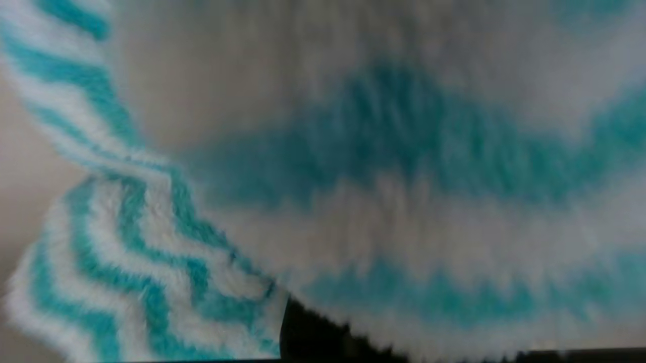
Query: Can you estimate how far the point at 39,158 is from the point at 39,204?
A: 4 centimeters
B: 2 centimeters
Result: B
Query: Is the separation between the point at 46,160 and the camera under 8 centimeters?
A: No
B: Yes
Result: A
Query: Depth of the point at 39,158 from the viewer?
A: 13 centimeters
B: 6 centimeters
C: 3 centimeters
Result: A
Query: Need depth of the point at 39,204 from the camera.
A: 9 centimeters
B: 13 centimeters
C: 6 centimeters
Result: B
